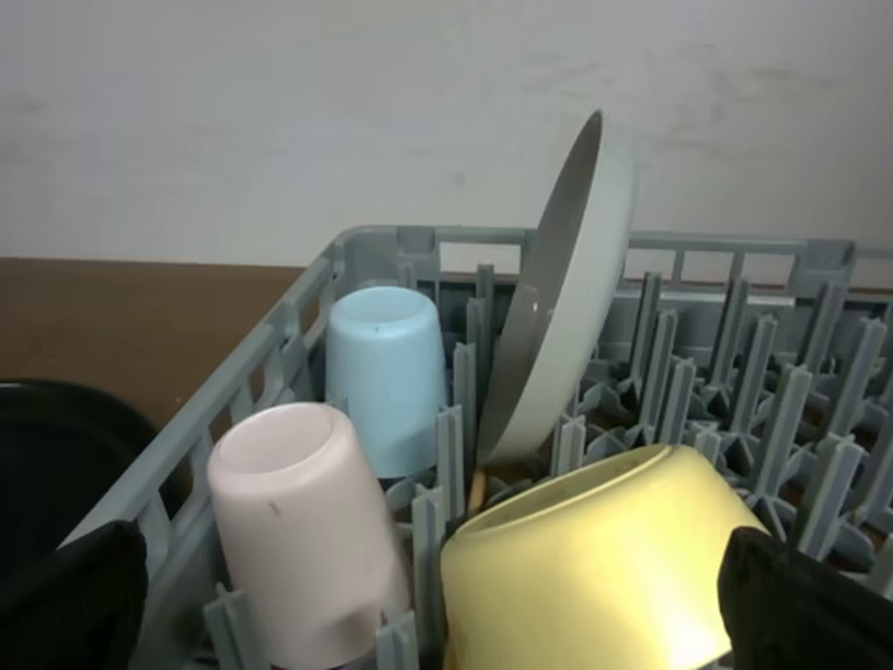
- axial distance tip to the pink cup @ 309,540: 93 mm
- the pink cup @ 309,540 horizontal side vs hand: Left
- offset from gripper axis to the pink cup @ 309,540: Left by 43 mm, down by 85 mm
